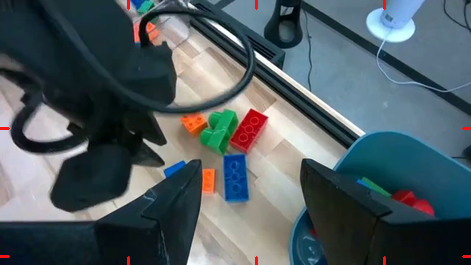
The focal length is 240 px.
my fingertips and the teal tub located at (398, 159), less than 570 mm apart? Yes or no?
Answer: yes
